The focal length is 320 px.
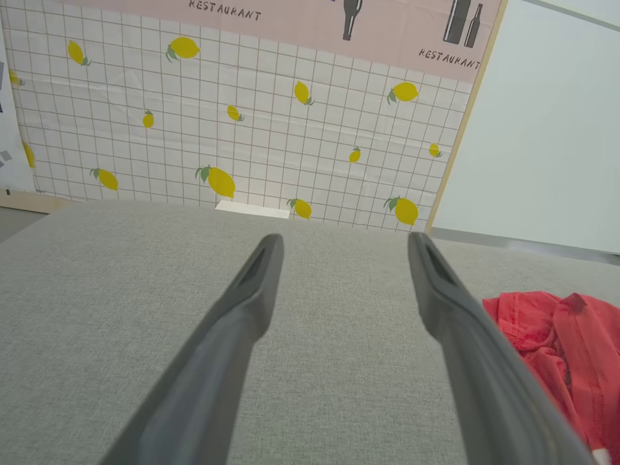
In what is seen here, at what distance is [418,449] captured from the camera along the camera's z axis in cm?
21.3

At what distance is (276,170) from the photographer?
952mm

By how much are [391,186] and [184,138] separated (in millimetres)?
626

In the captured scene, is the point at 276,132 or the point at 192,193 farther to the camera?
the point at 192,193

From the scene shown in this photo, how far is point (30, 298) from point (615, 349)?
48.6 cm

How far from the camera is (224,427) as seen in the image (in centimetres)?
6.6

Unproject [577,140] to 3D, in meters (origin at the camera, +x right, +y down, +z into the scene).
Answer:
(0.942, -0.325, 1.019)

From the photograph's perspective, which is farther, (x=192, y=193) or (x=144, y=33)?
(x=192, y=193)

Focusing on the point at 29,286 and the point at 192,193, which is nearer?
the point at 29,286

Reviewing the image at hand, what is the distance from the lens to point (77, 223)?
41.7cm

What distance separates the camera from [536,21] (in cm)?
85.2

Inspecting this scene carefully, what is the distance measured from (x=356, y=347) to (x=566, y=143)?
1216 mm

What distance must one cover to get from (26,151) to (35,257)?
0.85 metres

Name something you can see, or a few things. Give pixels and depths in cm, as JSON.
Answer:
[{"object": "pale partition", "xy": [586, 130], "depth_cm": 100.2}, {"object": "garment", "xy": [598, 369], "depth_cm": 21.2}]

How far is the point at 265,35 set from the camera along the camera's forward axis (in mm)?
783

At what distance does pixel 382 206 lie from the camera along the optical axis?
3.272 feet

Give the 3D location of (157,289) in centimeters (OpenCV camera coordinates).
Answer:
(-14.7, 5.4, 31.4)

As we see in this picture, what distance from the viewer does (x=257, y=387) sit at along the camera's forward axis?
0.24 m
